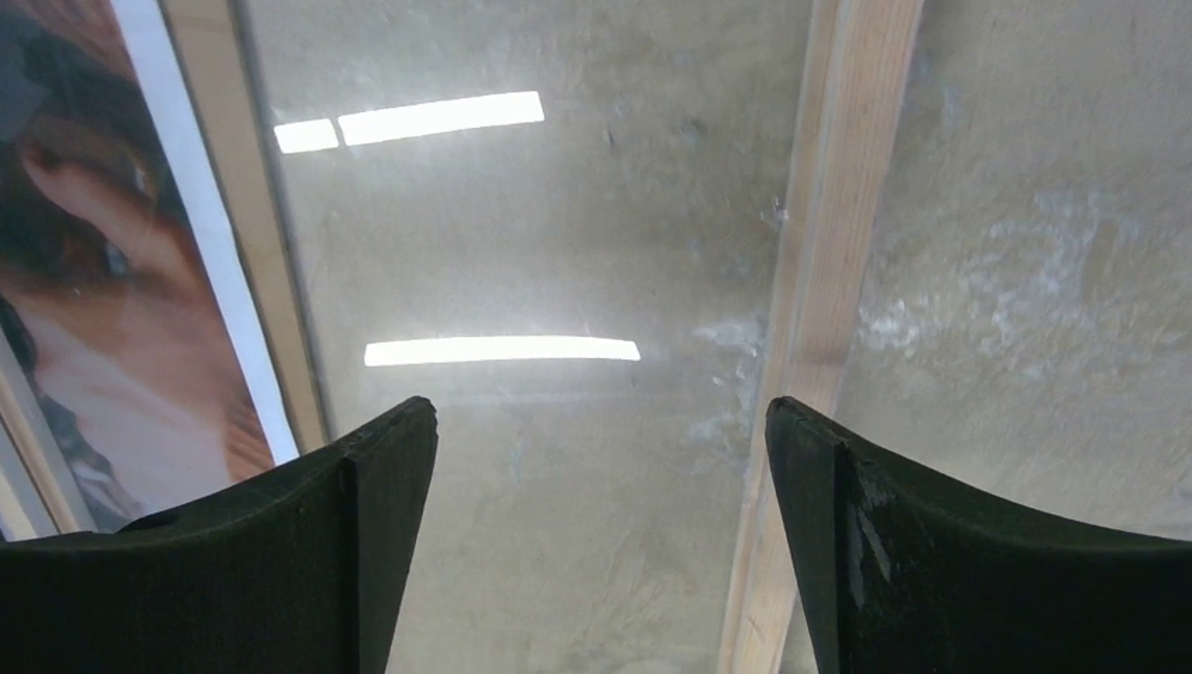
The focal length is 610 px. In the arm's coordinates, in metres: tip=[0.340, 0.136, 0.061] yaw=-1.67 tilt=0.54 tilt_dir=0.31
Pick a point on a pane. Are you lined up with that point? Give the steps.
Pane: at (572, 223)
Where the gripper would land: (638, 334)
Error right in the picture ≈ -0.020 m
Error up in the picture ≈ 0.035 m
Picture right, in the arm's axes = (cos(yaw), sin(yaw)) = (cos(-1.67), sin(-1.67)) = (-0.099, -0.995)
Picture up, in the arm's axes = (-sin(yaw), cos(yaw)) = (0.995, -0.099)
Move = error right × picture right + error up × picture up = -0.020 × (-0.099, -0.995) + 0.035 × (0.995, -0.099) = (0.037, 0.016) m
Goal = tip + move = (0.340, 0.136) + (0.037, 0.016) = (0.377, 0.152) m
Distance to move = √(0.037² + 0.016²) = 0.040 m
Lined up (within 0.02 m)? 0.040 ≥ 0.02, so no
